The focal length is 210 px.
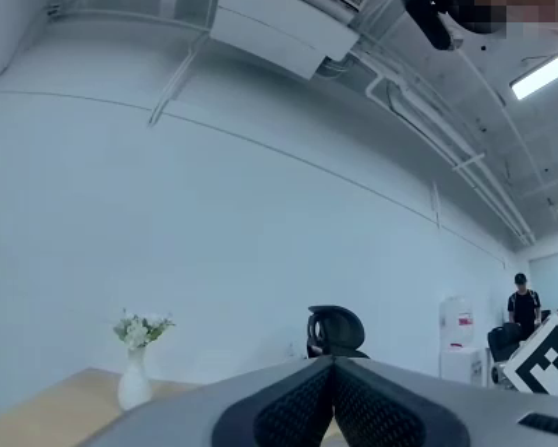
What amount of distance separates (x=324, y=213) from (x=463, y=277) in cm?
193.8

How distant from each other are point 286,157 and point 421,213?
1467 millimetres

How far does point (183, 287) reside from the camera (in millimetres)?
965

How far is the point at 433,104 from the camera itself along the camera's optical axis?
1.708 meters

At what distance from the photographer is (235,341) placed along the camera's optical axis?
3.060 ft

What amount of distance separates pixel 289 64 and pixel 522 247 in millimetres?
5764

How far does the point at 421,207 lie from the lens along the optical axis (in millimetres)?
1865

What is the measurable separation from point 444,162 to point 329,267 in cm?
279.5

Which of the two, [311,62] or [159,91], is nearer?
[159,91]

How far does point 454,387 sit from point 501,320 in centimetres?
397.5

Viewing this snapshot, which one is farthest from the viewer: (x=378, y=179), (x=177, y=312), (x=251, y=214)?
(x=378, y=179)

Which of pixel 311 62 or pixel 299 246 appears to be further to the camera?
pixel 311 62

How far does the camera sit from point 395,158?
198.1 cm

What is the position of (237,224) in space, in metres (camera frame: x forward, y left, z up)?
(1.168, 0.224, -0.002)

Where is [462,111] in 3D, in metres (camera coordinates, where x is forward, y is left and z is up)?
(2.074, -2.391, 1.680)

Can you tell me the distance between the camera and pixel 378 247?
144.5cm

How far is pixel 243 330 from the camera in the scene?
965 millimetres

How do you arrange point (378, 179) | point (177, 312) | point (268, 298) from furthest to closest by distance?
point (378, 179), point (268, 298), point (177, 312)

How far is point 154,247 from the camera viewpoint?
990 mm

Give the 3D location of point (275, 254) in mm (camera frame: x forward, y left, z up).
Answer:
(1167, 22, -172)

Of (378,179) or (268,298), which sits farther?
(378,179)

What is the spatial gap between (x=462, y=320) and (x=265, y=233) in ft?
5.727

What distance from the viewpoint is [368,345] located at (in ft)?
3.678
